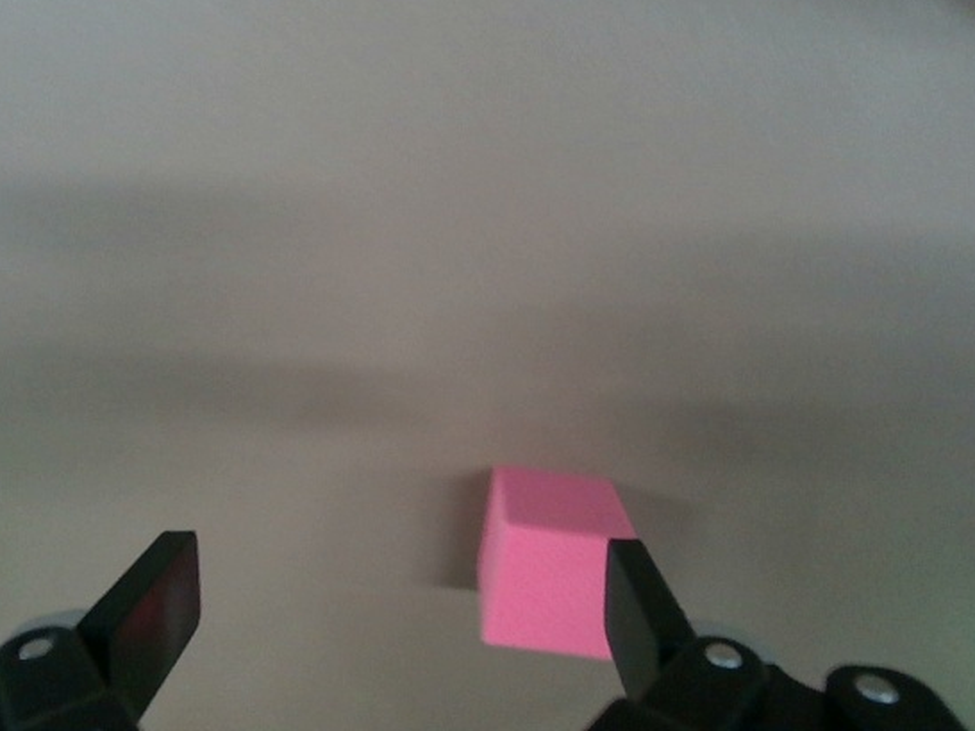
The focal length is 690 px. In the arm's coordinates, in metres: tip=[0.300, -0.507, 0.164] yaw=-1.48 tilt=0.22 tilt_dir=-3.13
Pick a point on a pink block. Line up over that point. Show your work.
Pink block: at (550, 524)
Spot straight below the gripper: (430, 330)
Offset right in the picture: about 0.053 m
Offset up in the picture: about -0.072 m
Picture right, in the arm's axes = (cos(yaw), sin(yaw)) = (cos(-1.48), sin(-1.48)) = (0.091, -0.996)
Picture up, in the arm's axes = (-sin(yaw), cos(yaw)) = (0.996, 0.091)
Move = offset right * picture right + offset up * picture up = 0.053 * (0.091, -0.996) + (-0.072) * (0.996, 0.091) = (-0.067, -0.059) m
Target = tip + move = (0.300, -0.507) + (-0.067, -0.059) = (0.233, -0.566) m
Length of the move = sqrt((-0.067)^2 + (-0.059)^2) = 0.089 m
Lined up to begin with (within 0.02 m)? 0.089 >= 0.02, so no
